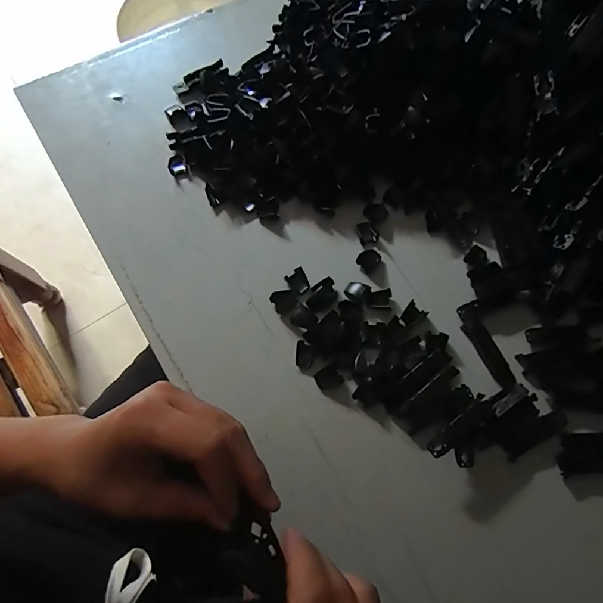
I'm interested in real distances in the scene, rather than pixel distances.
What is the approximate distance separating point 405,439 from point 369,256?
0.168m

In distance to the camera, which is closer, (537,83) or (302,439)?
(302,439)

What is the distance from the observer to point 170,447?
189 mm

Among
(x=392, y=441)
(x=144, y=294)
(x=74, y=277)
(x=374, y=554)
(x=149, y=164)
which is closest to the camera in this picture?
(x=374, y=554)

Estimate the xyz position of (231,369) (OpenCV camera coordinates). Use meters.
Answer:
(-0.062, 0.060, 0.349)

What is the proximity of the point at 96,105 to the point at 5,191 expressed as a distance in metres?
0.835

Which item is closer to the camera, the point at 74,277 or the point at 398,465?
the point at 398,465

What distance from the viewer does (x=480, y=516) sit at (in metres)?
0.319

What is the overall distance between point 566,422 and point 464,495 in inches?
4.36

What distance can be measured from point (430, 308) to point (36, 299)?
858mm

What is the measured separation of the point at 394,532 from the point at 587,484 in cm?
16.7

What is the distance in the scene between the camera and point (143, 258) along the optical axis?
38.1 cm

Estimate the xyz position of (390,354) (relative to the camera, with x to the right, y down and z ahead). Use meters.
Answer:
(0.079, 0.047, 0.352)

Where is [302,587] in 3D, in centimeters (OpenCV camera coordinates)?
(0.0, 12.6, 17.4)

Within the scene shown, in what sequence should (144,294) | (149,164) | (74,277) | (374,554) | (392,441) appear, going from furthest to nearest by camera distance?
(74,277) → (149,164) → (144,294) → (392,441) → (374,554)

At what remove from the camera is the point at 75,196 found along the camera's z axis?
40.2 centimetres

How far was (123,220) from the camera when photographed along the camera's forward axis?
390 mm

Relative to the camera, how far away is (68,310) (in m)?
0.919

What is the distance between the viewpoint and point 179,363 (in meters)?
0.349

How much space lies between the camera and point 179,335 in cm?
35.9

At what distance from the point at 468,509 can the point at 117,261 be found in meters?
0.377

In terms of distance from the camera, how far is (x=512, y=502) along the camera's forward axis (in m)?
0.324
